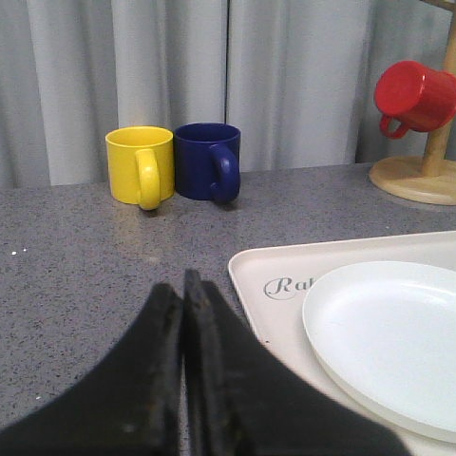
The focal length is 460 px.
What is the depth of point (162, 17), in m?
0.615
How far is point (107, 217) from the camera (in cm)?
57.6
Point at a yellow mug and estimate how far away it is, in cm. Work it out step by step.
Position in the image: (139, 151)
Endpoints: (108, 169), (173, 166)
Apparent size = √((173 - 108)² + (169 - 166)²) = 65 px
Real size ≈ 8.4 cm
Depth = focal length × real size / apparent size = 460 × 8.4 / 65 = 59.4 cm
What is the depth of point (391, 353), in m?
0.351
